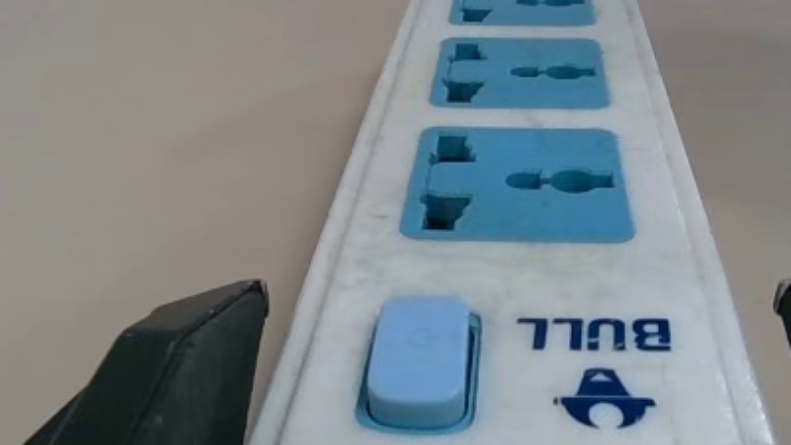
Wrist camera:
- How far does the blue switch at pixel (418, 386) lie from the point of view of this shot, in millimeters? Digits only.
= 82
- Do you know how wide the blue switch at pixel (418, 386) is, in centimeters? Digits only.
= 1.1
